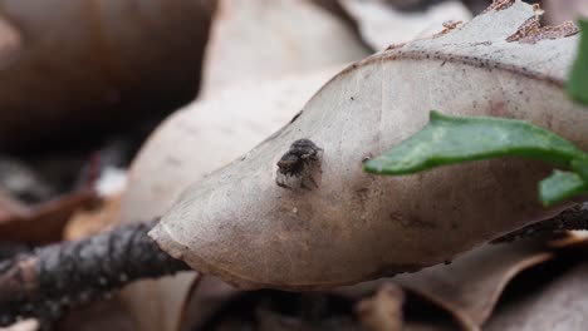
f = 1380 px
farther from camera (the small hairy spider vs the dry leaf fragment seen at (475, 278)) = dry leaf fragment
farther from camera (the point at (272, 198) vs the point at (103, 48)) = point at (103, 48)
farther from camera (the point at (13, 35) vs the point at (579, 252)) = point at (13, 35)
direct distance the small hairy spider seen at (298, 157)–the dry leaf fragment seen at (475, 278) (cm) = 3.5
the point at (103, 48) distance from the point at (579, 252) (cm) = 10.2
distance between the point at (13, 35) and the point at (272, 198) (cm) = 10.4
